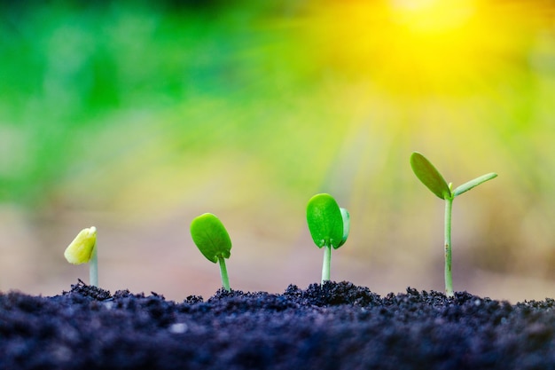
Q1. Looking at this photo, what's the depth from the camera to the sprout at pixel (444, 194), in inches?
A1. About 11in.

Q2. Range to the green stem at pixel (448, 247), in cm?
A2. About 28cm.

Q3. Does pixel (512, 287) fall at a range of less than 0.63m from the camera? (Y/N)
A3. Y.

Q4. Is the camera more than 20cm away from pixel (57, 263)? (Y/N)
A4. Y.

